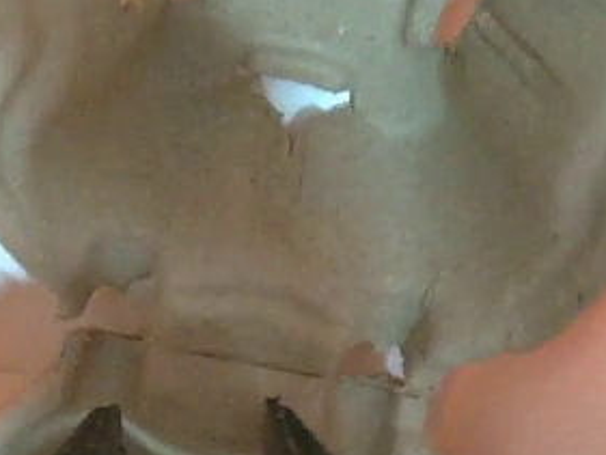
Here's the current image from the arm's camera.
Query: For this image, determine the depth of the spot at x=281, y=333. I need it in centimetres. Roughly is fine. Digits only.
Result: 15
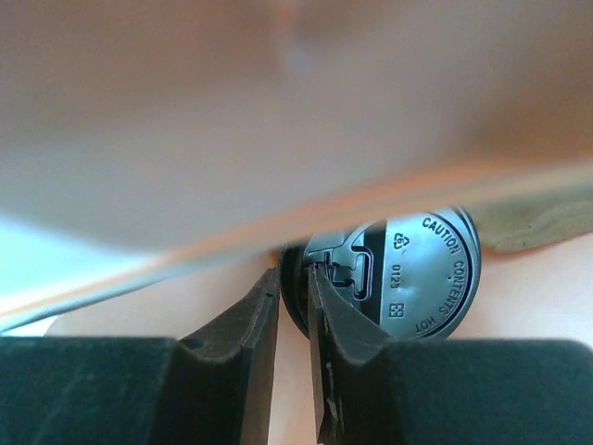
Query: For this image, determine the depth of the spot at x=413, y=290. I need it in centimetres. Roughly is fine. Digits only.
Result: 15
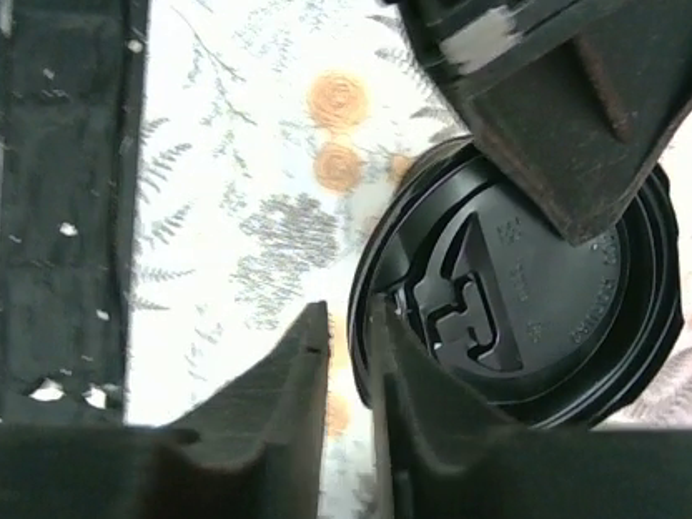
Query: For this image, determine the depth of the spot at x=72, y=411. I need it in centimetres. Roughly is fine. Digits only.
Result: 38
